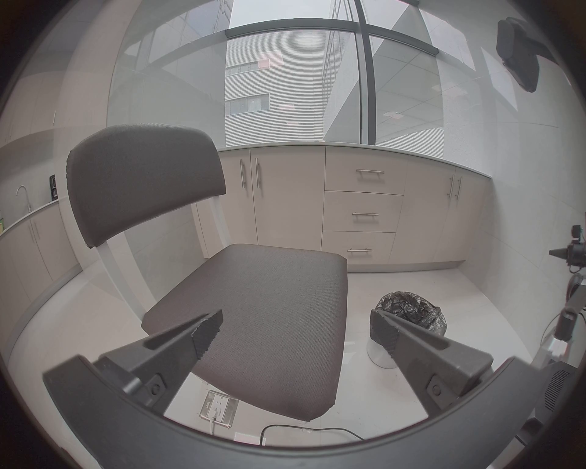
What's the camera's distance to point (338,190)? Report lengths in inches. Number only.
30.6
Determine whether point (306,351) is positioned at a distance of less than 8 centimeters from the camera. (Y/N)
N
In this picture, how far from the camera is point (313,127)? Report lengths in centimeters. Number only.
107.2
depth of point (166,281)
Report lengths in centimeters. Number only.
66.6
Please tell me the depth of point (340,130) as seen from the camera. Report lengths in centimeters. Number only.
110.0
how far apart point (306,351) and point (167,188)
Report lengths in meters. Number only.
0.394
